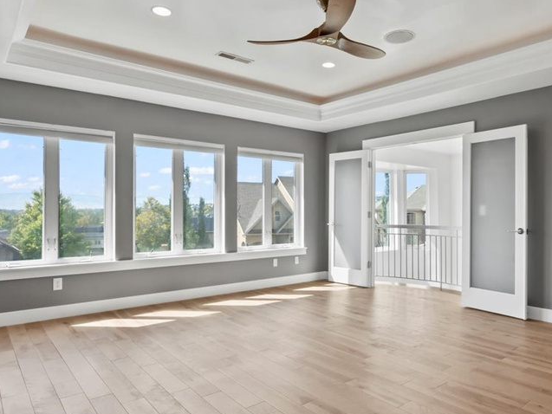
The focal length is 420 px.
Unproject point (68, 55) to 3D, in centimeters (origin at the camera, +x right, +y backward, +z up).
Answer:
(-203, -449, 151)

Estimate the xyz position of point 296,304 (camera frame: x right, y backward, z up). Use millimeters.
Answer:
(299, -5513, -1288)

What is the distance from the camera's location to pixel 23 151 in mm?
5048

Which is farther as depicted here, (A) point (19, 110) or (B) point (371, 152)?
(B) point (371, 152)

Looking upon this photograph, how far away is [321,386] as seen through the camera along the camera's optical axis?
2.90 metres

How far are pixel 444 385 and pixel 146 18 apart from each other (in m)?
3.87

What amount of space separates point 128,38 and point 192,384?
331 cm

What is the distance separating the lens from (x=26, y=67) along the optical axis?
439 cm

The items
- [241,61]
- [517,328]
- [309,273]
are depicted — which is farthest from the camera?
[309,273]

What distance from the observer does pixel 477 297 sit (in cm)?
491

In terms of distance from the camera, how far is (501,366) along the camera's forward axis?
308 cm

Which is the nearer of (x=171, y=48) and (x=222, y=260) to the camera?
(x=171, y=48)

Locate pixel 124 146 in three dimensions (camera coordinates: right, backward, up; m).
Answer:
(-1.86, -5.55, 0.75)

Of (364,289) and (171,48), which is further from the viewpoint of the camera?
(364,289)

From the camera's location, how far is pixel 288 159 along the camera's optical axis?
23.4 feet

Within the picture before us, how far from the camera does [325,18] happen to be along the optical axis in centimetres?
337

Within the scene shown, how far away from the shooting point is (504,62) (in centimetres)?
409

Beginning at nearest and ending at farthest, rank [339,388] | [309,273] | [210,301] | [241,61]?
[339,388], [241,61], [210,301], [309,273]

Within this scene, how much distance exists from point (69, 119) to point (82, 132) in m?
0.19

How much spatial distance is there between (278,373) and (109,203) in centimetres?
337

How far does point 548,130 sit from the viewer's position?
14.2 feet

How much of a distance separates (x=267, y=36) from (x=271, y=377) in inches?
122

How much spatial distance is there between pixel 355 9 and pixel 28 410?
375 centimetres
